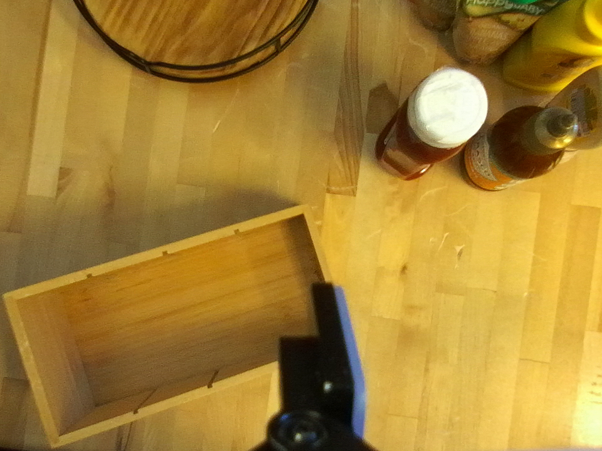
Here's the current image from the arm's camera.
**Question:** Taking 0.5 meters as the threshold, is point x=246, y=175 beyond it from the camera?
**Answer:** yes

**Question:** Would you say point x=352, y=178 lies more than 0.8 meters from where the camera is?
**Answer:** no

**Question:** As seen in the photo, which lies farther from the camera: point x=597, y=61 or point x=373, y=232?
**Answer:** point x=373, y=232

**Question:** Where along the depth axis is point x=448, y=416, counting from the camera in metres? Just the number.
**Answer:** 0.614

